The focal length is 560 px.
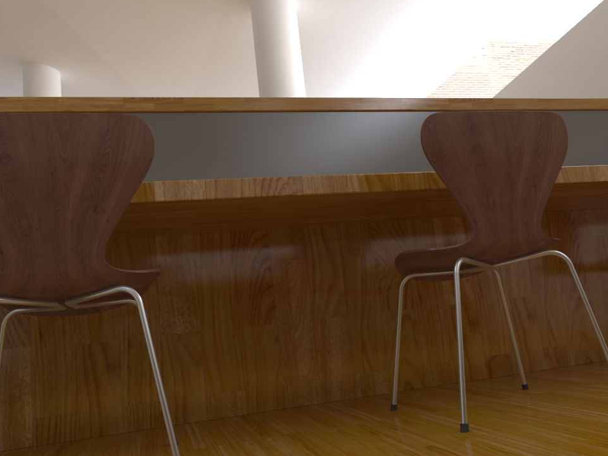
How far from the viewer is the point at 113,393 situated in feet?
5.27

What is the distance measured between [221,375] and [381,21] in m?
4.83

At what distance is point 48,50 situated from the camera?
255 inches

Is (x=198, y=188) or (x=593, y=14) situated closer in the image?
(x=198, y=188)

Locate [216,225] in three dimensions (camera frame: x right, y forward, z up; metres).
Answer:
(-0.26, 1.65, 0.01)

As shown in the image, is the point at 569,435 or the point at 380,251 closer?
the point at 569,435

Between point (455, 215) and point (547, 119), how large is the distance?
639 mm

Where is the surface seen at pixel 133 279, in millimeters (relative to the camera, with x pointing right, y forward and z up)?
(-336, 1111, -102)

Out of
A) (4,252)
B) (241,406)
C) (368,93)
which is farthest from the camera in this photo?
(368,93)

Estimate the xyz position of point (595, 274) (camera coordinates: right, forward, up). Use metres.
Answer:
(1.08, 2.10, -0.17)

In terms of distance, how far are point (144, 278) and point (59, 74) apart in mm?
6813

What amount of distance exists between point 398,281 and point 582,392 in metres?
0.64

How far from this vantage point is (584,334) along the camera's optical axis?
2.04 m

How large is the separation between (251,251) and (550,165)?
899mm

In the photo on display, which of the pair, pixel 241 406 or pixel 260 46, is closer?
pixel 241 406

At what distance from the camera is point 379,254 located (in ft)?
6.20

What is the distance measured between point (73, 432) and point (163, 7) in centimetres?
483

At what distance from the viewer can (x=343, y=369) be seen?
1788 millimetres

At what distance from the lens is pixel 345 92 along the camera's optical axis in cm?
730

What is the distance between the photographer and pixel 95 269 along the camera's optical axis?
1.06m

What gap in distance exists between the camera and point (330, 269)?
6.03ft

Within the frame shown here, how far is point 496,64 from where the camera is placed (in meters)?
5.04

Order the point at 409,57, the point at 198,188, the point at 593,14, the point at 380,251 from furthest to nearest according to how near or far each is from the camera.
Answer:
the point at 409,57
the point at 593,14
the point at 380,251
the point at 198,188
